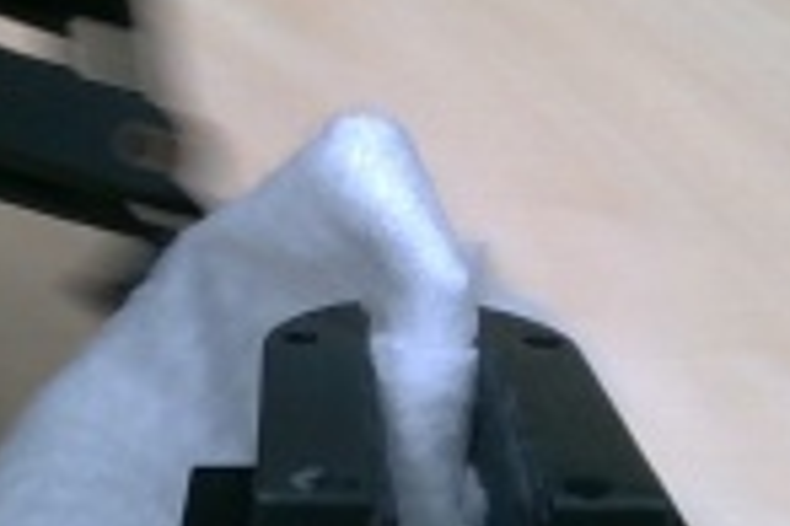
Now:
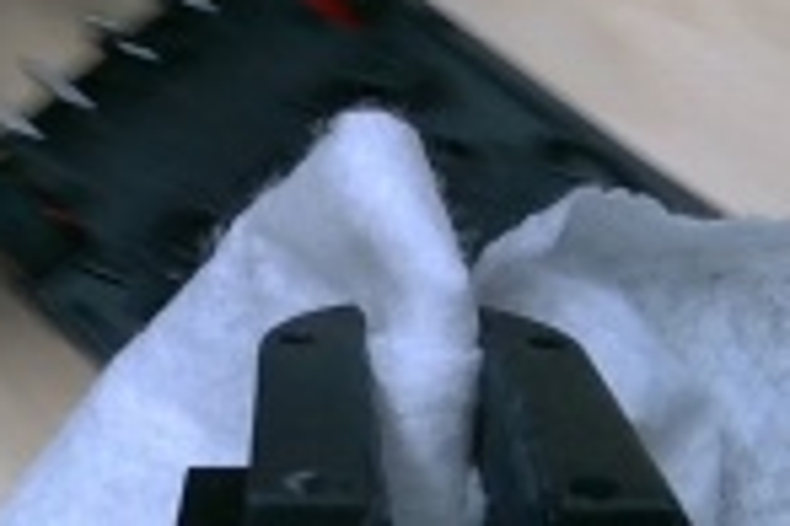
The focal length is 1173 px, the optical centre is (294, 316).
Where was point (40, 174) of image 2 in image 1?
moved
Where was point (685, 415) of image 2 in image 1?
out of view
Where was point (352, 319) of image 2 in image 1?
moved
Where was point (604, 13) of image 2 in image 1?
[705, 359]
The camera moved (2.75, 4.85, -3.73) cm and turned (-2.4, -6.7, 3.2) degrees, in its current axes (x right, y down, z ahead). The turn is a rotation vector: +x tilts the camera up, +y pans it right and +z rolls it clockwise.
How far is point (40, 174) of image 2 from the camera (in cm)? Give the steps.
Same point in image 1: it moved, so can't triangulate
Depth by eye ≈ 16.5 cm
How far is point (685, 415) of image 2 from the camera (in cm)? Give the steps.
Same point in image 1: out of view, so can't triangulate
Depth by eye ≈ 10.3 cm
